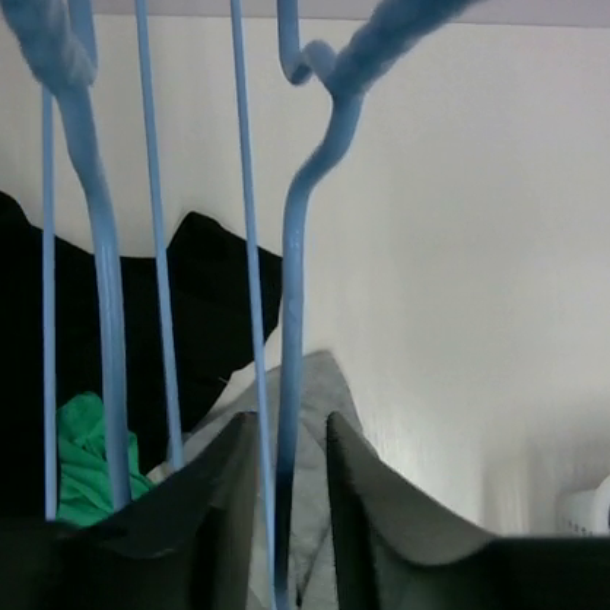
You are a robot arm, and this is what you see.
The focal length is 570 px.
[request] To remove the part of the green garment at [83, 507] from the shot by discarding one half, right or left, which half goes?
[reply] left
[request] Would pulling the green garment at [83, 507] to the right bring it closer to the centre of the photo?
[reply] yes
